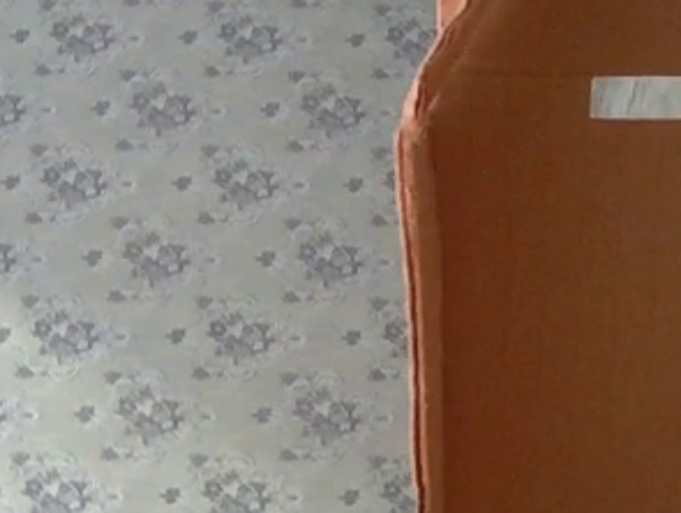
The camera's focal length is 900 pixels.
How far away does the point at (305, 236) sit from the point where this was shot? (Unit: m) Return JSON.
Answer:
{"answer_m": 0.685}
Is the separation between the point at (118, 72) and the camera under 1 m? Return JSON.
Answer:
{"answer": true}
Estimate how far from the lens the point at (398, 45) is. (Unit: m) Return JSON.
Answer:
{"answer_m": 0.710}
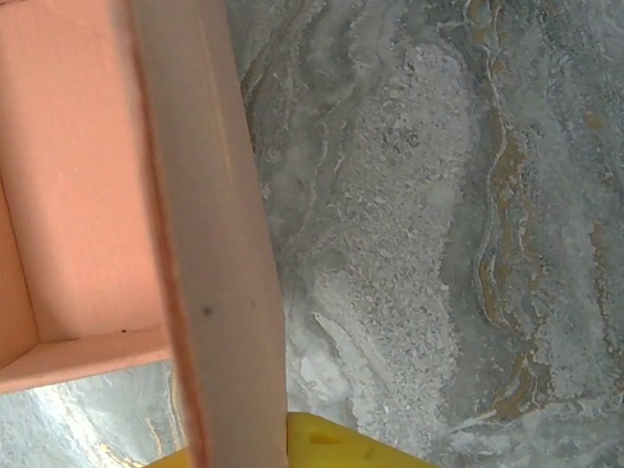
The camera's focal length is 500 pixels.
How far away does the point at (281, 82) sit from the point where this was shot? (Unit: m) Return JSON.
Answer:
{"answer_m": 0.214}
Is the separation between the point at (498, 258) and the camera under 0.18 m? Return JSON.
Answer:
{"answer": false}
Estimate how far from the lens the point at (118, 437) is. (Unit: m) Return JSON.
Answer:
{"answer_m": 0.204}
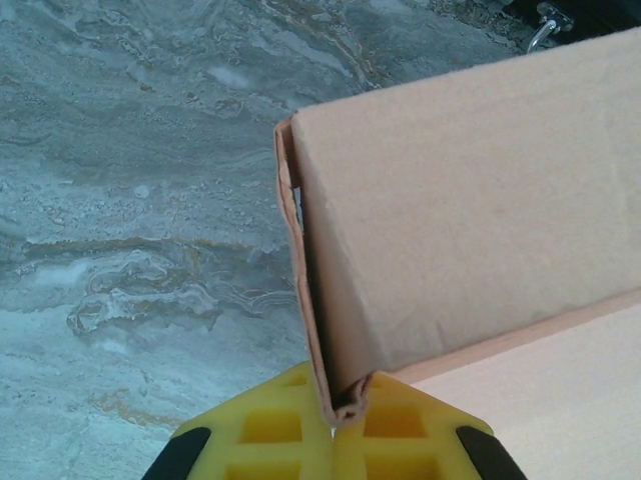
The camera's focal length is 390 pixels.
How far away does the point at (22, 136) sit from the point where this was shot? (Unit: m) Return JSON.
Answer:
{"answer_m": 0.287}
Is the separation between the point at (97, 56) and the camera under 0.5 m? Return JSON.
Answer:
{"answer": true}
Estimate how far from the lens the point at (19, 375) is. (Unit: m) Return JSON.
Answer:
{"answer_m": 0.270}
